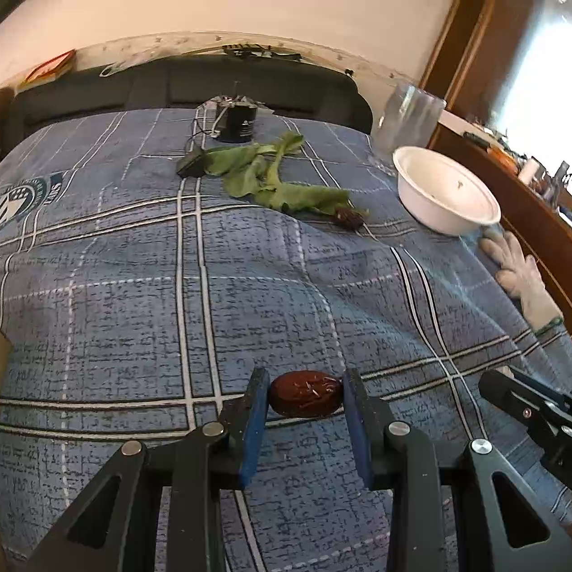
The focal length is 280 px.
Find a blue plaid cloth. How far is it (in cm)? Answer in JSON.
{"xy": [127, 293], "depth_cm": 13.4}
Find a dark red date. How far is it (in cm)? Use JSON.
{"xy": [305, 399], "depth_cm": 10.7}
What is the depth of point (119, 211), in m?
0.17
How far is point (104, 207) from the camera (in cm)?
17.4
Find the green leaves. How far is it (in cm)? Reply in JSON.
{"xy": [272, 180], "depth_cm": 25.2}
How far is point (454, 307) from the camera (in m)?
0.19
